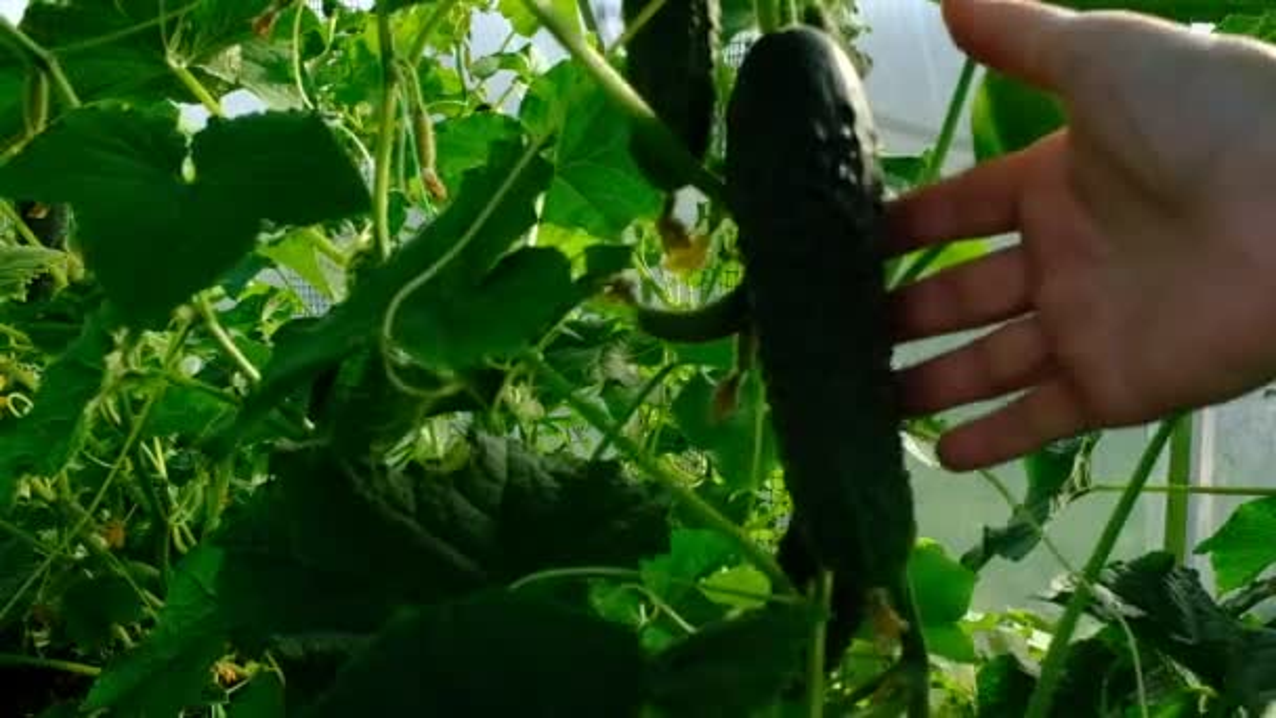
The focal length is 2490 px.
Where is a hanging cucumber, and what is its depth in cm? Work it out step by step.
Location: (827, 330)
Edge pixels: (777, 34), (916, 714)
Size in pixels = √((916 - 777)² + (714 - 34)²) = 694 px
Physical size ≈ 19.2 cm
Distance from the camera = focal length · physical size / size in pixels = 2490 · 19.2 / 694 = 68.9 cm
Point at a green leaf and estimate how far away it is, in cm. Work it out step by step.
Location: (420, 532)
Edge pixels: (223, 569), (664, 498)
Size in pixels = √((664 - 223)² + (569 - 498)²) = 447 px
Physical size ≈ 13.9 cm
Distance from the camera = focal length · physical size / size in pixels = 2490 · 13.9 / 447 = 77.4 cm
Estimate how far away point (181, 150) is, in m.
0.788
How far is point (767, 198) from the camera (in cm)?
68.8
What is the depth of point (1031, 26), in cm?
73.2
